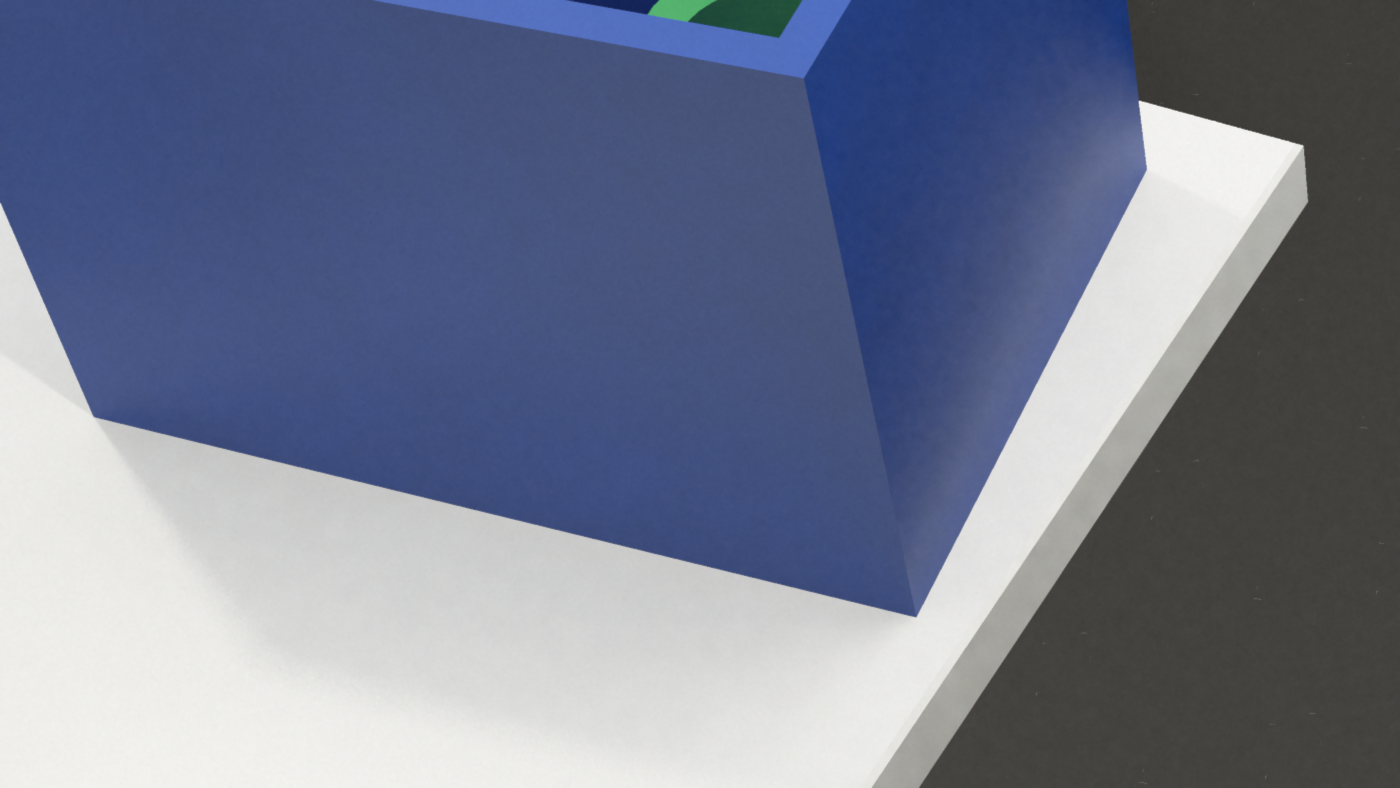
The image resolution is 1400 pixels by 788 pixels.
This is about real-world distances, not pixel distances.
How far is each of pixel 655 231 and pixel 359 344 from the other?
0.143 metres

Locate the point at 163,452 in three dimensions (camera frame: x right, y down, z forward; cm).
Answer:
(-17.7, 1.9, 121.2)

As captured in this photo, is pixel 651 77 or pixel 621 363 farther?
pixel 621 363

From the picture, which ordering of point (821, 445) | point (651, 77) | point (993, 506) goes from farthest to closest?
point (993, 506)
point (821, 445)
point (651, 77)

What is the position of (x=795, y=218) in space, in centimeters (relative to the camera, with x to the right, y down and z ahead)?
(2.6, -4.7, 99.3)

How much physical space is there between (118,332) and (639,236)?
231 millimetres

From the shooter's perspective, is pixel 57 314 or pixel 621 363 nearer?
pixel 621 363

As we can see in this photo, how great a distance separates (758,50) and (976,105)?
12.4 centimetres

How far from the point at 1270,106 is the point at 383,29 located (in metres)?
1.591

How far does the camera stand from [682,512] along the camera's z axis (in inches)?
44.10

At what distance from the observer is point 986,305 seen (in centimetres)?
110.8

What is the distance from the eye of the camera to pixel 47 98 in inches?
43.47

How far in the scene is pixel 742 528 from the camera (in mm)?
1113

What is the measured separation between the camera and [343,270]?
1.103m

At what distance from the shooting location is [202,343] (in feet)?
3.828

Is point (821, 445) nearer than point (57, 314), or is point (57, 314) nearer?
point (821, 445)

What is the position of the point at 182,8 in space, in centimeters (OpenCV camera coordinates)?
(-14.7, -10.9, 104.3)

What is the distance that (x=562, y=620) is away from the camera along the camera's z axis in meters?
1.132

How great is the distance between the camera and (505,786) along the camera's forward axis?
1.091 m

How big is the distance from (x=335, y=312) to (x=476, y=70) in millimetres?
141

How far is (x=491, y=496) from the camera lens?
1.160 m

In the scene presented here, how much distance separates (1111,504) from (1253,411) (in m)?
0.115

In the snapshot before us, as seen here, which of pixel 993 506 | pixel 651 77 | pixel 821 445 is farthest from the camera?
pixel 993 506
